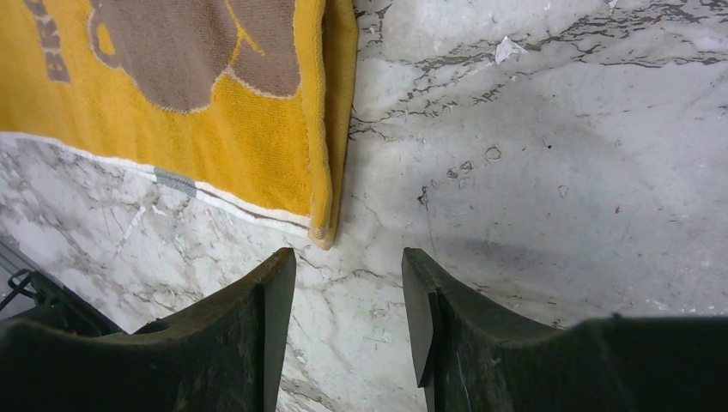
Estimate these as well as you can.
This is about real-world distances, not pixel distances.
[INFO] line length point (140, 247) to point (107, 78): 5.7 in.
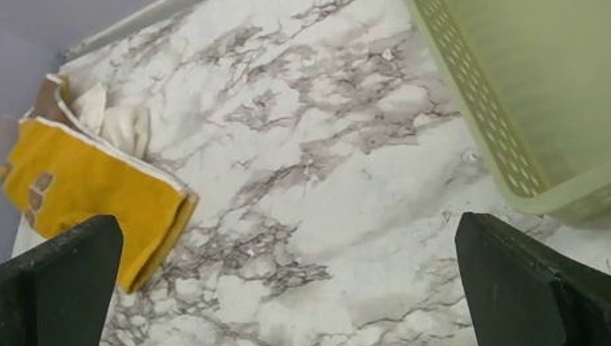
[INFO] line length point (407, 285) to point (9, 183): 21.0 in.
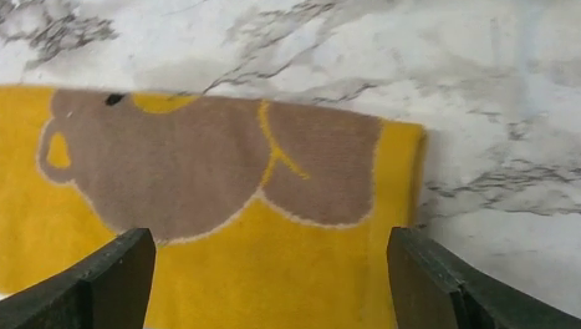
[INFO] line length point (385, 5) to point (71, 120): 6.8 in.
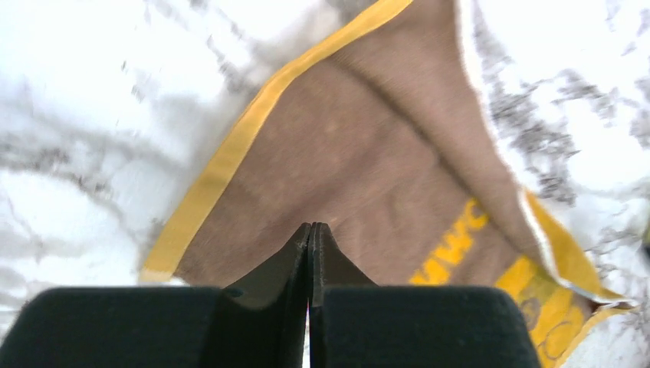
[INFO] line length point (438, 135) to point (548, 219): 6.2 in.
